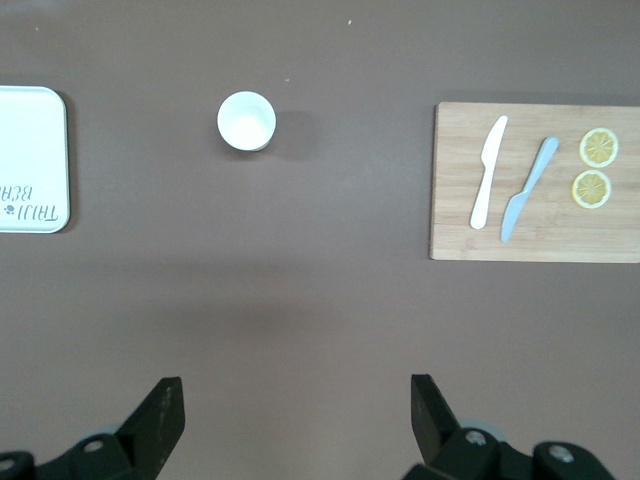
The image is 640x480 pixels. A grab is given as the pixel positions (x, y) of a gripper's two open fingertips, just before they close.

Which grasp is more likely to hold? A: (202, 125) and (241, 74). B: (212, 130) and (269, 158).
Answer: B

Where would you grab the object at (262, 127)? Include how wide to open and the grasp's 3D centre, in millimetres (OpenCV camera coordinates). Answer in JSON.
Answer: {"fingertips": [[226, 146], [274, 104]], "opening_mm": 90, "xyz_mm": [-100, -162, 539]}

